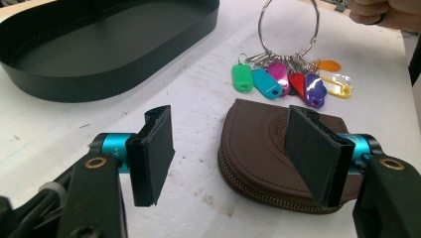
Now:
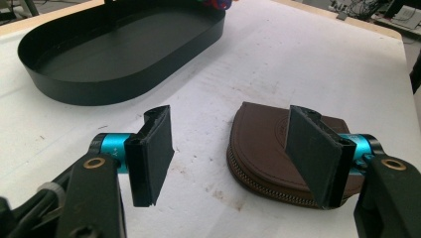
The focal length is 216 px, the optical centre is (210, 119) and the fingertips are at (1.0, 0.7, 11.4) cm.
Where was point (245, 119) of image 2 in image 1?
[238, 117]
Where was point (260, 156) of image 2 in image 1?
[252, 158]
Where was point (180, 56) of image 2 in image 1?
[170, 48]
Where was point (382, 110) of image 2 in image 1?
[381, 108]
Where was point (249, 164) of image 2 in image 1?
[241, 167]
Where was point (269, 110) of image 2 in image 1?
[263, 108]
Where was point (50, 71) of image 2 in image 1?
[27, 66]
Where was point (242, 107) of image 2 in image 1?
[235, 104]
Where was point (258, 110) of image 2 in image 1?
[252, 108]
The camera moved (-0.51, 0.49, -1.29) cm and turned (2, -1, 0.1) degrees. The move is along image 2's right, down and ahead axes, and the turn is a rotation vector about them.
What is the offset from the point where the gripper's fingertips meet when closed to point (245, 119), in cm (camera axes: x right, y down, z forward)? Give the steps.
Match in image 1: (238, 117)
Lens distortion: small
Without the rotation = (238, 117) rotated by (-2, 1, -0.1) degrees = (242, 124)
Shift in y = 124 − 119 = 5 px, too small to triangulate
Estimated depth ≈ 18.8 cm
Right of the camera = (x − centre x) × depth ÷ focal length = (245 − 210) × 18.8 ÷ 216 = 3.0 cm
Down from the camera = (y − centre y) × depth ÷ focal length = (119 − 119) × 18.8 ÷ 216 = 0.0 cm
From the fingertips = (right, down, depth) − fingertips = (3.0, 0.0, 18.8) − (1.0, 0.7, 11.4) = (2.0, -0.7, 7.4) cm
Would closing now pinch that exact spot? no
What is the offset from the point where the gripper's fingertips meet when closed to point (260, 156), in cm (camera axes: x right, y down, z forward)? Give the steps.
Match in image 1: (252, 158)
Lens distortion: small
Without the rotation = (252, 158) rotated by (-2, 1, -0.1) degrees = (256, 166)
Shift in y = 166 − 156 = 10 px
Pixels from centre = 166 − 119 = 47 px
Depth = (focal length × move down − pixels from centre × move ahead) ÷ shift = (216 × 0.49 − 47 × (-1.29)) ÷ 10 = (105.84 − (-60.63)) ÷ 10 = 166.47 ÷ 10 = 16.6 cm
Right of the camera = (x − centre x) × depth ÷ focal length = (260 − 210) × 16.6 ÷ 216 = 3.8 cm
Down from the camera = (y − centre y) × depth ÷ focal length = (156 − 119) × 16.6 ÷ 216 = 2.8 cm
From the fingertips = (right, down, depth) − fingertips = (3.8, 2.8, 16.6) − (1.0, 0.7, 11.4) = (2.8, 2.1, 5.2) cm
Would closing now pinch that exact spot? no
